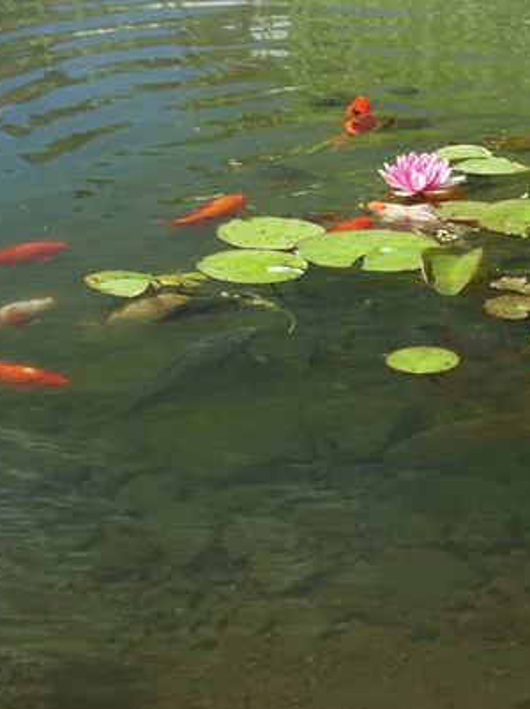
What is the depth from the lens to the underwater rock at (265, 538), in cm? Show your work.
Opposite edges: (224, 535), (306, 535)
Real size across the view ≈ 15.0 cm
Size in pixels = 306 − 224 = 82 px
Focal length ≈ 1240 px
Distance = focal length × real size ÷ size in pixels = 1240 × 15.0 ÷ 82 = 226.8 cm
